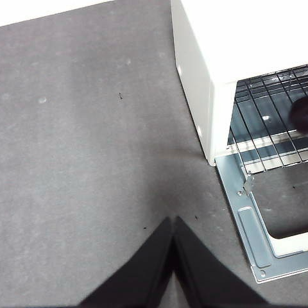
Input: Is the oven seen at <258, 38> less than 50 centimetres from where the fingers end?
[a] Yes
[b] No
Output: a
